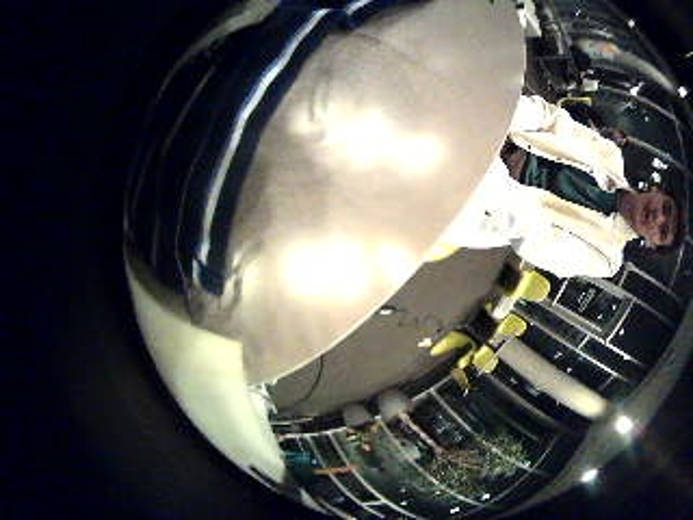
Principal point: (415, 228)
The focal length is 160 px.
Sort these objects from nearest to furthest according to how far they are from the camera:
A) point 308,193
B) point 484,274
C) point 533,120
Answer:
point 308,193 → point 533,120 → point 484,274

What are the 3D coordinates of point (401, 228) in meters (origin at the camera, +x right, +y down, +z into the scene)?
(-0.009, 0.000, 0.100)

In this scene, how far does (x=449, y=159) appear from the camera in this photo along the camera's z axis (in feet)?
0.34

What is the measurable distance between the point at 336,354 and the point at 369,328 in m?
0.40

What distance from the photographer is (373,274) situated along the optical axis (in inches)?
3.88

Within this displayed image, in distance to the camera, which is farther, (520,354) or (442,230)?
(520,354)

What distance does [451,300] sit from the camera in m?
1.74

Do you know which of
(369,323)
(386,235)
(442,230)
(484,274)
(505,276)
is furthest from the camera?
(505,276)

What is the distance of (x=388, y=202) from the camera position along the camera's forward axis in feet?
0.29

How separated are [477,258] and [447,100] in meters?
1.85

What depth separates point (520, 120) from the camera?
1.132ft

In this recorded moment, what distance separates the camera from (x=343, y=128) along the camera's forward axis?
6.2 cm

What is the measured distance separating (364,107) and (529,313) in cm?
421.3

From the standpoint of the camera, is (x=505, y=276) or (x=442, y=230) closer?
(x=442, y=230)

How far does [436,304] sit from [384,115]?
1747mm

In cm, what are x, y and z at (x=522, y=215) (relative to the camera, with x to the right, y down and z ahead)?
(21.6, -2.7, 29.1)

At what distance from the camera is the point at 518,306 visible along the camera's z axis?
10.031 ft

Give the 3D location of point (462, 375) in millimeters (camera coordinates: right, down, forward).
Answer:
(605, 1911, 1604)

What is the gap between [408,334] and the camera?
1518mm

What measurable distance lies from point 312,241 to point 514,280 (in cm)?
272.1

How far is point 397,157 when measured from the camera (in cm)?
8.3

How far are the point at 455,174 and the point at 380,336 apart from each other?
1.59 meters

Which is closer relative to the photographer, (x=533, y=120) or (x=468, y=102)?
(x=468, y=102)
